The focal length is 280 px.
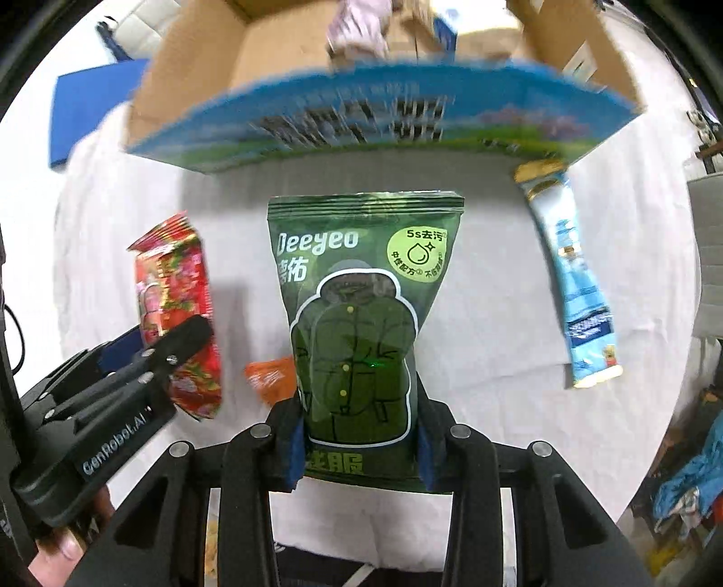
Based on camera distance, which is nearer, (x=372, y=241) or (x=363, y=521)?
(x=372, y=241)

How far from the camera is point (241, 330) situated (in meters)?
0.232

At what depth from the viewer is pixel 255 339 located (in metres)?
0.230

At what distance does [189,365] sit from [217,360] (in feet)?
0.063

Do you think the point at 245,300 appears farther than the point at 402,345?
Yes

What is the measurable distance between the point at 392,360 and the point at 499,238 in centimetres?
14.2

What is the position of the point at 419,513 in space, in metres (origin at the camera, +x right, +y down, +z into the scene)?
(0.057, 0.201, 0.210)

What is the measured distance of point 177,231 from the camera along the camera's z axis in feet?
0.407

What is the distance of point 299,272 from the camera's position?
0.087 metres

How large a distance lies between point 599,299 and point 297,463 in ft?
0.721

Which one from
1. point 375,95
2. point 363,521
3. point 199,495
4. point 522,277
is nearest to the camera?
point 199,495

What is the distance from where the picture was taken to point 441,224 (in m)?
0.083

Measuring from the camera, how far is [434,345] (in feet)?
0.636

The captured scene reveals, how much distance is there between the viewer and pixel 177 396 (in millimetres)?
128

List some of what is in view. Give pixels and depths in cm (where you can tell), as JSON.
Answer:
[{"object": "orange packet", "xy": [271, 379]}, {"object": "open cardboard box", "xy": [204, 72]}, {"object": "green packet", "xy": [362, 316], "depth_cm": 8.4}, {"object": "blue sachet", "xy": [574, 280], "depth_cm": 15.8}, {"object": "white cloth", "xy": [488, 280], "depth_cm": 18.0}]

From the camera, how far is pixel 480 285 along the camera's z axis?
0.182 meters

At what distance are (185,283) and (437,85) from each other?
16.9 cm

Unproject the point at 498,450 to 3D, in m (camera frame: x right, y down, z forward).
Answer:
(0.043, 0.045, 0.071)
